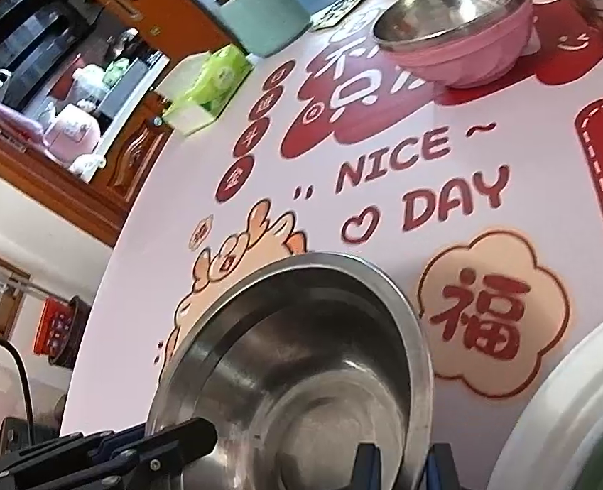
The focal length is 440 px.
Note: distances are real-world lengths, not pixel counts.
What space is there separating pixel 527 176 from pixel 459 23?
15.7cm

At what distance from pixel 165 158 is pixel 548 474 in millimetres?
723

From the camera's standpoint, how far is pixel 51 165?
4.008 ft

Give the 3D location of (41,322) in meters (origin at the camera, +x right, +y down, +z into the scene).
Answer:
(-0.941, 0.206, 1.336)

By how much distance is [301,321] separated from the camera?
0.194 m

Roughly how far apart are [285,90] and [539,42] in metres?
0.314

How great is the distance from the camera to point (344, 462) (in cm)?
17.0

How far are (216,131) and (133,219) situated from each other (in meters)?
0.191

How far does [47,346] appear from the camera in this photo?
1294mm

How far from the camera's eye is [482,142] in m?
0.260

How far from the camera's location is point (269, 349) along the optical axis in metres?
0.205

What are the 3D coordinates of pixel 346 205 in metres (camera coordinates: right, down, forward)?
(0.031, -0.028, 0.311)

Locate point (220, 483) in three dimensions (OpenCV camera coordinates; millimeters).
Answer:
(-44, 111, 186)

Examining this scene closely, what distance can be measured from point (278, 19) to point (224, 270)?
45.3 centimetres

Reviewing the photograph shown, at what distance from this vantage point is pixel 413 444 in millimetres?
108

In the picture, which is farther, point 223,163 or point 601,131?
point 223,163

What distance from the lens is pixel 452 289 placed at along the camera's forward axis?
214mm

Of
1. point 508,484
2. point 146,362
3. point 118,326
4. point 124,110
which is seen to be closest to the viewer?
point 508,484

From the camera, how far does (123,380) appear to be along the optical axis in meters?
0.415

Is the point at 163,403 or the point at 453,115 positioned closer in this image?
the point at 163,403

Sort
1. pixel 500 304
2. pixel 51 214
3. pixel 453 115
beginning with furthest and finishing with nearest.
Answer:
1. pixel 51 214
2. pixel 453 115
3. pixel 500 304

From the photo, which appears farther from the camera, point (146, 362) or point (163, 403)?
point (146, 362)

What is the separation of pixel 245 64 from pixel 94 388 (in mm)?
523
